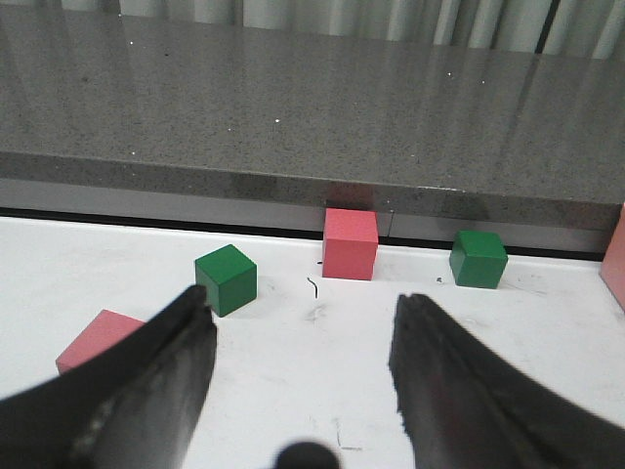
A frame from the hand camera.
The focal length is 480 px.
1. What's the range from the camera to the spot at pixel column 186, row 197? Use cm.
59.8 cm.
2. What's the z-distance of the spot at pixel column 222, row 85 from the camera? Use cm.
78.6 cm.
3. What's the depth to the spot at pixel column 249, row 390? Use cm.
43.4 cm.
